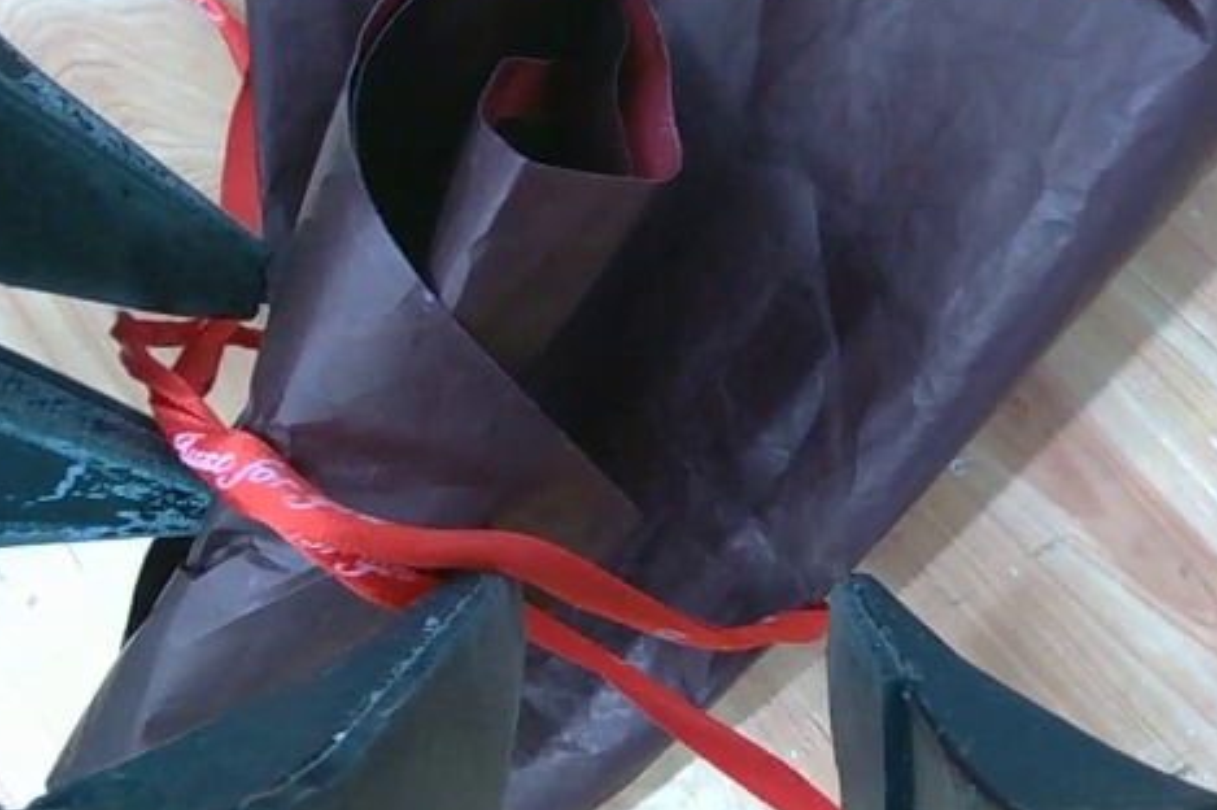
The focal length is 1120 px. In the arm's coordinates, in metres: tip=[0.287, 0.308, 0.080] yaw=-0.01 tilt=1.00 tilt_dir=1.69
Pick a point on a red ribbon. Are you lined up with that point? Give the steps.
Red ribbon: at (393, 562)
Spot straight below the gripper: (727, 585)
Offset right in the picture ~ -0.027 m
Offset up in the picture ~ 0.004 m
Picture right, in the arm's axes = (cos(yaw), sin(yaw)) = (cos(-0.01), sin(-0.01)) = (1.000, -0.010)
Picture up, in the arm's axes = (-sin(yaw), cos(yaw)) = (0.010, 1.000)
Move = offset right * picture right + offset up * picture up = -0.027 * (1.000, -0.010) + 0.004 * (0.010, 1.000) = (-0.027, 0.004) m
Target = tip + move = (0.287, 0.308) + (-0.027, 0.004) = (0.260, 0.312) m
Length of the move = sqrt((-0.027)**2 + 0.004**2) = 0.027 m
Lined up (within 0.02 m)? 0.027 >= 0.02, so no
